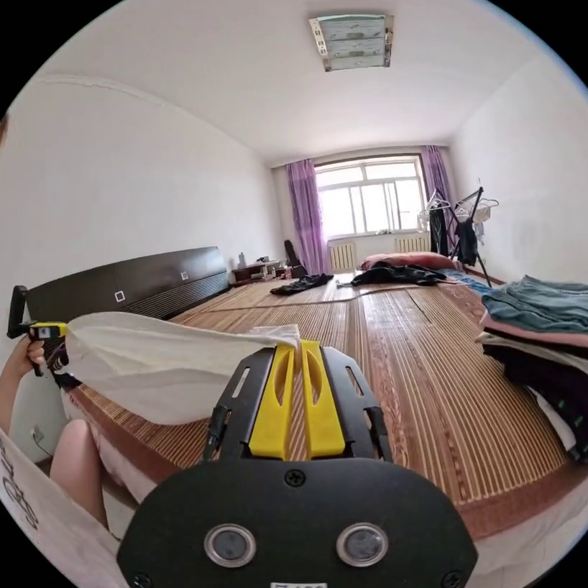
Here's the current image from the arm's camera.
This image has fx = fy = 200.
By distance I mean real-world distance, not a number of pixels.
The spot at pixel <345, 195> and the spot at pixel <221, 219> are 3626 millimeters apart.
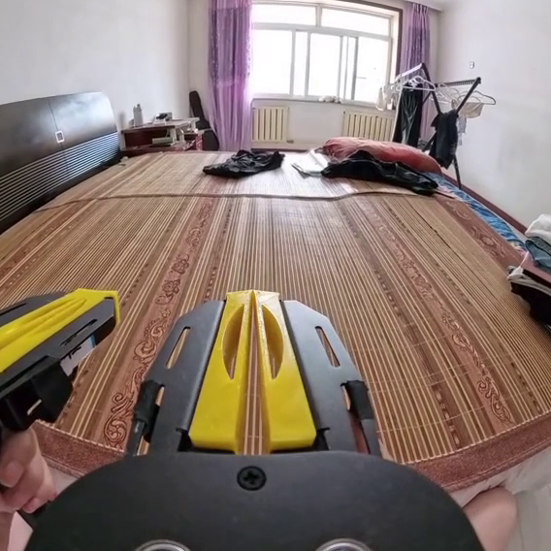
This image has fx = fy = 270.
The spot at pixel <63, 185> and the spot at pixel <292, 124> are 4544 millimeters apart.
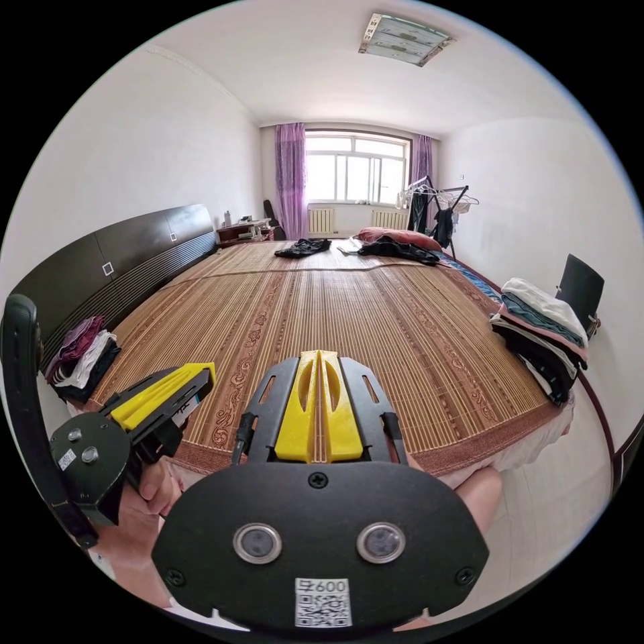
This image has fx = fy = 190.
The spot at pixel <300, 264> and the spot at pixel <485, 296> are 1418 millimeters apart.
